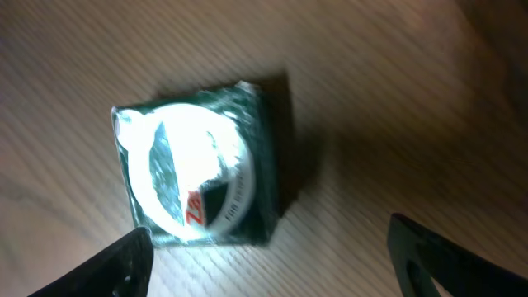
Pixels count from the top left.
1. What vertical correction in the tool frame aligns the tool tip with the green packet @ [193, 139] in m?
up 0.032 m
2. How far apart sideways are the gripper tips and the green packet @ [193, 139], and in what direction in m?
left 0.026 m
3. distance from camera to the green packet @ [193, 139] in m?
0.101 m
